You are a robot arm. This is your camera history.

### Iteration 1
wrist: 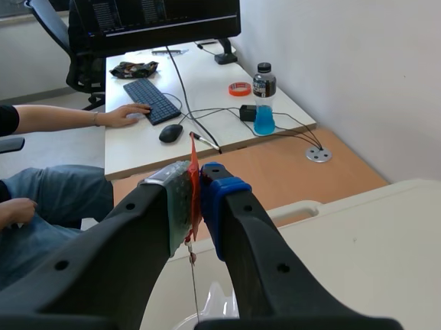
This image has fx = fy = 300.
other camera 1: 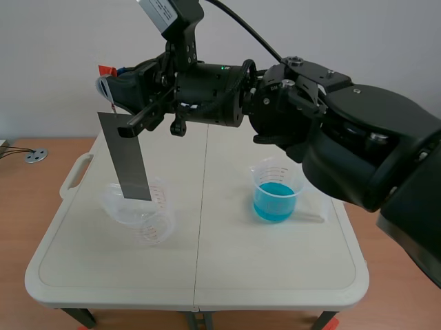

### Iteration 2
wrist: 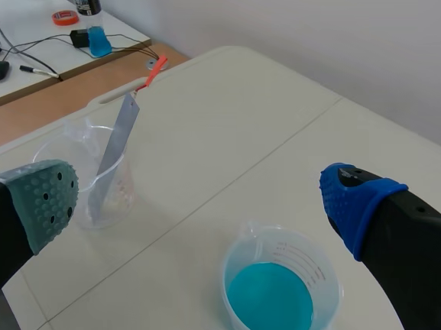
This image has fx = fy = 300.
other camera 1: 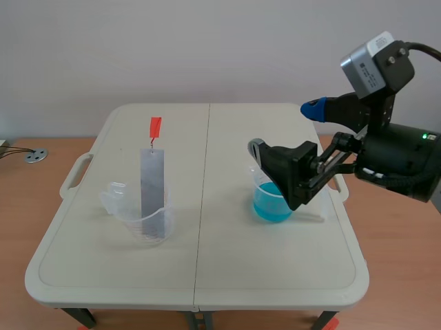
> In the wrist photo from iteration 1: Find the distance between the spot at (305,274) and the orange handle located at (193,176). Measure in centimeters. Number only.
7
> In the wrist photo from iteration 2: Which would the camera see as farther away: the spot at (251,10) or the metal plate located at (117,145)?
spot at (251,10)
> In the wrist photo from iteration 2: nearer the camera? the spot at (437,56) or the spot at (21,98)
spot at (437,56)
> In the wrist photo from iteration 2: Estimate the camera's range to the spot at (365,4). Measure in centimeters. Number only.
54
